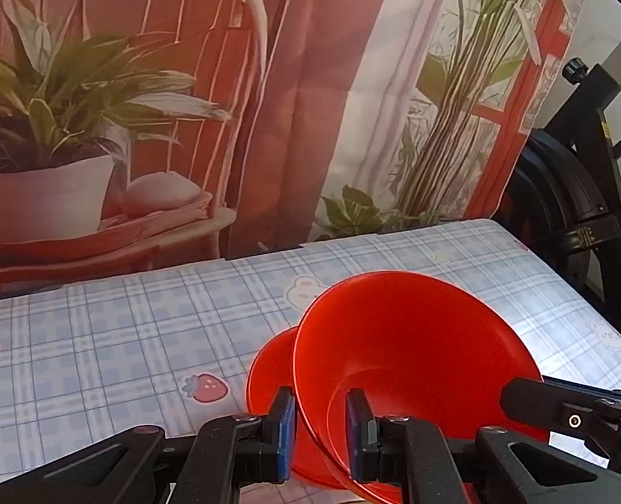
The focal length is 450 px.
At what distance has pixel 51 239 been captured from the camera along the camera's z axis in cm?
39.2

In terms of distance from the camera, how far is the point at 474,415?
6.89 inches

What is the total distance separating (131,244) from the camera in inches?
17.88

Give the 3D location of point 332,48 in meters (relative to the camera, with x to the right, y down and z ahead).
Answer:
(0.022, -0.210, 0.425)

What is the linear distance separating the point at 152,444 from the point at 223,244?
466 millimetres

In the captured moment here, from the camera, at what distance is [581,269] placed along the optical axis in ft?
2.37

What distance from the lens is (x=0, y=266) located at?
1.247 feet

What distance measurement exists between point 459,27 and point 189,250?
0.42 meters

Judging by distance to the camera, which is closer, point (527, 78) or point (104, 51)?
point (104, 51)

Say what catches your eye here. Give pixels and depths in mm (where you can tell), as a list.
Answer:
- printed backdrop (117, 94): 346 mm
- checked tablecloth (57, 365): 270 mm
- large red bowl (417, 359): 189 mm
- exercise bike (597, 172): 663 mm
- smaller red bowl (270, 383)

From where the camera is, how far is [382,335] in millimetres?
184

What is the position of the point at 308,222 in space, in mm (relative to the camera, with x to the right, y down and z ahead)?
(-2, -39, 585)

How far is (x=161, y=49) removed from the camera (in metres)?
0.34

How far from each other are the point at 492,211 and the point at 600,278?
0.819 feet

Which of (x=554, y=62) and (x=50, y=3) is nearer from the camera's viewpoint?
(x=50, y=3)

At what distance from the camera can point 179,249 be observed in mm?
502

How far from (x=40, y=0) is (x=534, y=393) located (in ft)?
1.32

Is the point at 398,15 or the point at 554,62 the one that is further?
the point at 554,62
